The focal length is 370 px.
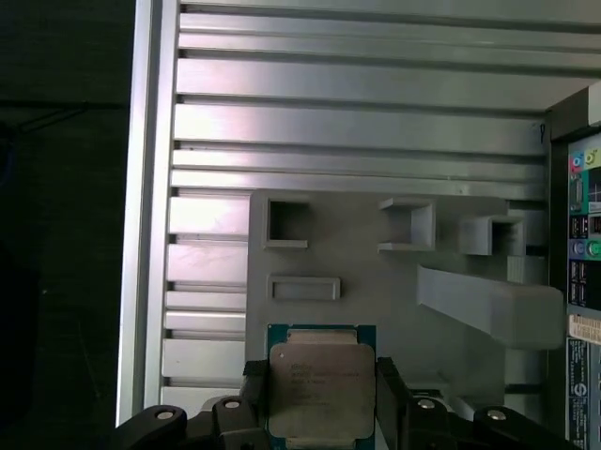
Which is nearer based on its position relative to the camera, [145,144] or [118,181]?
[145,144]

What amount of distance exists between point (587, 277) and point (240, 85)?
318 millimetres

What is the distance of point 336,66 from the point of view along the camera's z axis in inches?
12.71

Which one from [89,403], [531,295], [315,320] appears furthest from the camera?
[89,403]

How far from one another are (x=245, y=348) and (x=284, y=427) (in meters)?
0.16

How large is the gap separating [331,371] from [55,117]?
3.962 ft

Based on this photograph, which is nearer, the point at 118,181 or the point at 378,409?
the point at 378,409

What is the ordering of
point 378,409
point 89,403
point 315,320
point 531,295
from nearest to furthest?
1. point 378,409
2. point 531,295
3. point 315,320
4. point 89,403

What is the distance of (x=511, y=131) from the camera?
0.33m

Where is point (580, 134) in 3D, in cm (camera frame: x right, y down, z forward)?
(21.9, -7.3, 28.5)

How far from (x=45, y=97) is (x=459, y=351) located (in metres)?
1.36

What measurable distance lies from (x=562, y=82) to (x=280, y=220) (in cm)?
27.9

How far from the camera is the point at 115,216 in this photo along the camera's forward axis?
115.0cm

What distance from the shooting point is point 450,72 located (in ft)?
1.07

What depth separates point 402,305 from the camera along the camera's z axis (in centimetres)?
31.1

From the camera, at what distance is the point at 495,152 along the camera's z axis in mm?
324

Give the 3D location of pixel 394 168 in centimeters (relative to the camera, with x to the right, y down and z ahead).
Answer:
(8.3, -5.2, 32.1)

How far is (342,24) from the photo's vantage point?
32.4 cm

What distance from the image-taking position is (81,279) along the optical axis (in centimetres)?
113.8

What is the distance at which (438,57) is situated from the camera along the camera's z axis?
325mm

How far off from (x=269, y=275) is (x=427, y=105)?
0.20m

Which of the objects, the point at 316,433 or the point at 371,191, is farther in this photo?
the point at 371,191

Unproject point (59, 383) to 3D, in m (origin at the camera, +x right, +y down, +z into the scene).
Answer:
(-0.727, 0.472, 1.120)
